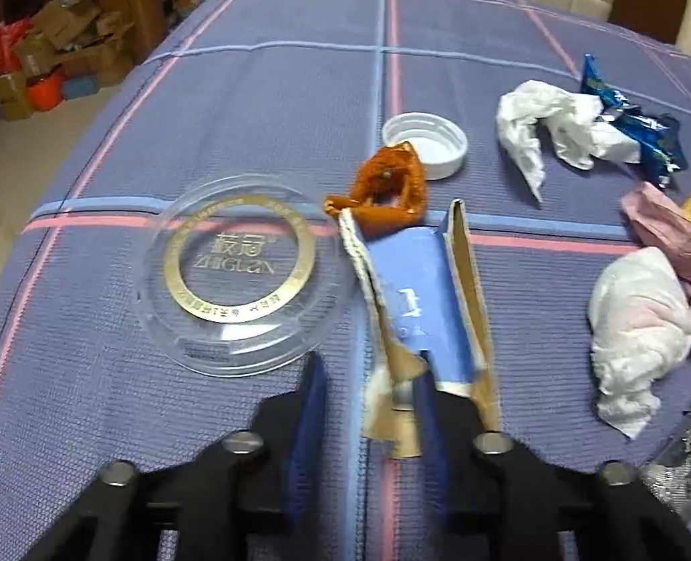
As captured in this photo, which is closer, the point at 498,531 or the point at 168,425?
the point at 498,531

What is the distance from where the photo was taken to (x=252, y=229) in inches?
6.41

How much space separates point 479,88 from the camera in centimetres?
22.9

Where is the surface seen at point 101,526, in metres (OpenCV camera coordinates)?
(-0.044, 0.044, 0.054)

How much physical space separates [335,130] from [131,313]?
0.13m

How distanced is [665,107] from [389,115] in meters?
0.25

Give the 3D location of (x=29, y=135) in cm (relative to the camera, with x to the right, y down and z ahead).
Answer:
(-156.4, -68.7, 149.0)

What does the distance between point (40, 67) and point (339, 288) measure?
2.28 m

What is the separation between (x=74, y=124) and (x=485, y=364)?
6.660 feet

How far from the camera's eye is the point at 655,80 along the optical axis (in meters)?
0.28

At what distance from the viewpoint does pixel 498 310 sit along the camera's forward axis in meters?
0.14

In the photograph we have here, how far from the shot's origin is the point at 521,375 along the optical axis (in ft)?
0.42

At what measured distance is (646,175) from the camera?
0.19 metres

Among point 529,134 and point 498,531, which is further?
point 529,134

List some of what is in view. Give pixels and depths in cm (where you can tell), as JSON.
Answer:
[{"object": "clear round lid", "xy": [239, 274]}, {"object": "blue checked tablecloth", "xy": [249, 93], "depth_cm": 21.9}, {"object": "white cap", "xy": [426, 153]}, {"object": "orange wrapper", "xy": [389, 187], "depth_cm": 16.5}]

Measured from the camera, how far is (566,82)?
0.24 meters

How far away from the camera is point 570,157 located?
0.19 m

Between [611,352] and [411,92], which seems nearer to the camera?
[611,352]
